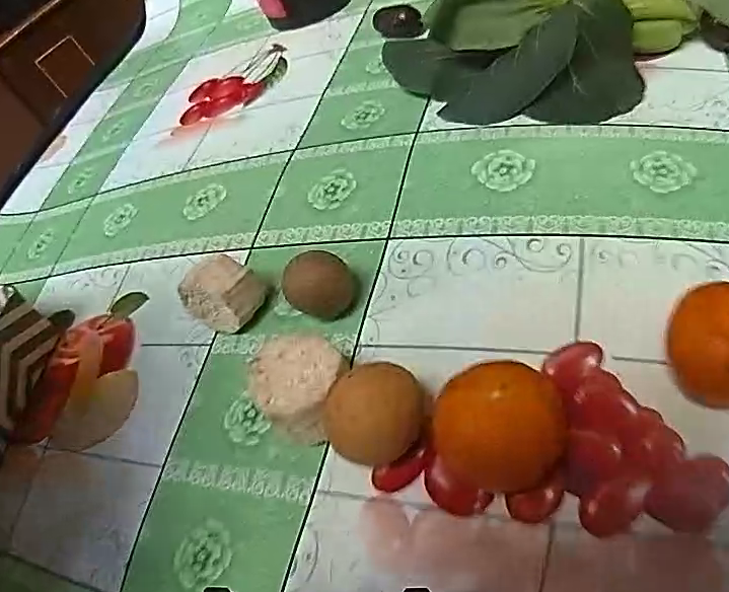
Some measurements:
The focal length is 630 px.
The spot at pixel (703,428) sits 143 millimetres from the camera.
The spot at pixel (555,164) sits 220 millimetres from the camera.
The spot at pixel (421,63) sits 278 millimetres from the camera.
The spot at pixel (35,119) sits 1282 millimetres from the camera.
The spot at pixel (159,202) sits 303 millimetres from the camera.
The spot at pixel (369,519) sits 159 millimetres from the camera.
